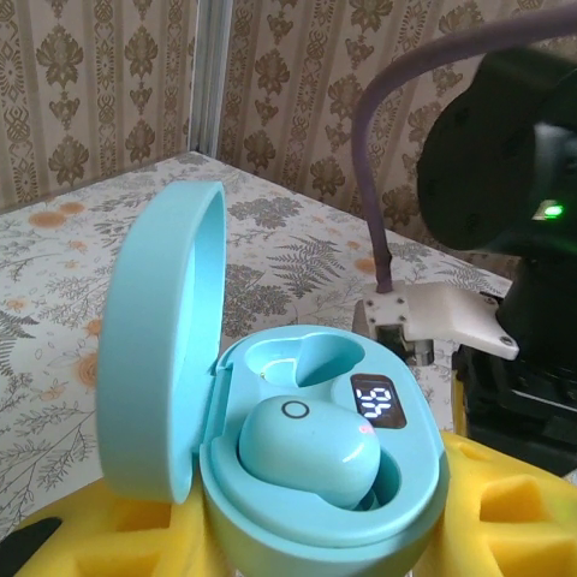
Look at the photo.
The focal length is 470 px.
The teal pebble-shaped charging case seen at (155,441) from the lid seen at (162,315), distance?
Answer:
1.6 cm.
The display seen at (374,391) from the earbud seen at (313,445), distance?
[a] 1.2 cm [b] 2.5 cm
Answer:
b
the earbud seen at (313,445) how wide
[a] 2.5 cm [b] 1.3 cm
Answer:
b
